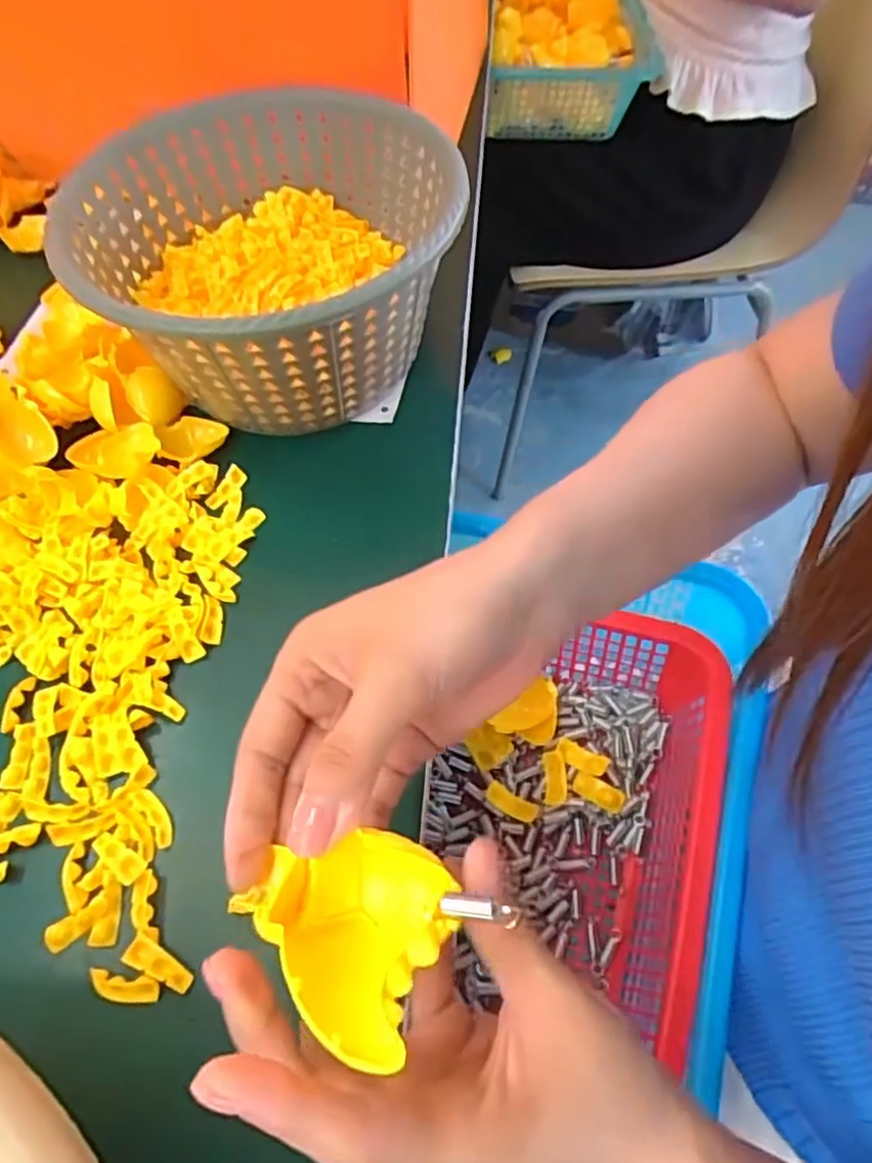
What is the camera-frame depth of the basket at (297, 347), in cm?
42.9
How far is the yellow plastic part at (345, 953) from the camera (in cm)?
20.3
